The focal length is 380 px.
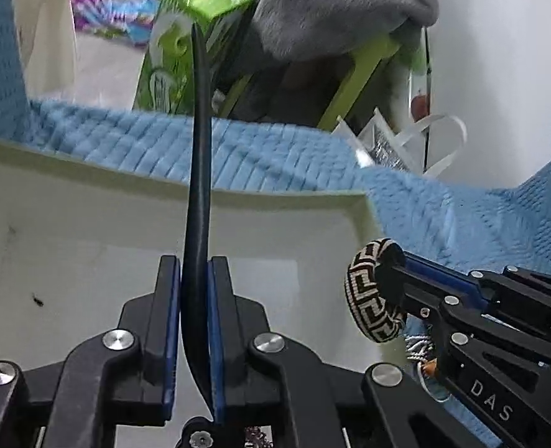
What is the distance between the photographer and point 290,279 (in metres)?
0.316

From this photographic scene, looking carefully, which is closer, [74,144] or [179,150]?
[74,144]

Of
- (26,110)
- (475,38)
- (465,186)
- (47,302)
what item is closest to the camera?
(47,302)

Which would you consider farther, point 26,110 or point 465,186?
point 465,186

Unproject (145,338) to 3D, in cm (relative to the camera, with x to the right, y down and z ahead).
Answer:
(-2.8, 2.6, 8.0)

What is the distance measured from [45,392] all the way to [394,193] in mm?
420

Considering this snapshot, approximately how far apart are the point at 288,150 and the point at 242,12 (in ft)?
1.513

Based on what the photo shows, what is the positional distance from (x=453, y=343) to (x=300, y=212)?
0.444 ft

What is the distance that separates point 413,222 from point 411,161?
1.086 ft

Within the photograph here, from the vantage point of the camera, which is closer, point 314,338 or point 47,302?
point 47,302

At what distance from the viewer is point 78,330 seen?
0.228m

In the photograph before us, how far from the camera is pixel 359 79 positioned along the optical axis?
69.0 centimetres

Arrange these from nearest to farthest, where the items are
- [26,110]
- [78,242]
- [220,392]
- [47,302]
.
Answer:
1. [220,392]
2. [47,302]
3. [78,242]
4. [26,110]

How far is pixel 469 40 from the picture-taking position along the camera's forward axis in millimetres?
715

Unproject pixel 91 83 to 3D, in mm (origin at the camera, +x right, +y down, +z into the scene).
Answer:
(-461, -353, 840)

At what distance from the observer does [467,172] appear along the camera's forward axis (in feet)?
2.529

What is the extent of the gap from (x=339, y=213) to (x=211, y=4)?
0.545 metres

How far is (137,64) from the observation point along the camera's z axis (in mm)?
923

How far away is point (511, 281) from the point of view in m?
0.170

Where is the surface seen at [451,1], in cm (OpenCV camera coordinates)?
(45.4, -49.5, 73.3)

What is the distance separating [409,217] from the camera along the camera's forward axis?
0.425 meters

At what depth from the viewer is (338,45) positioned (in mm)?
612

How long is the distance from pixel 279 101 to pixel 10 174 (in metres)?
0.945
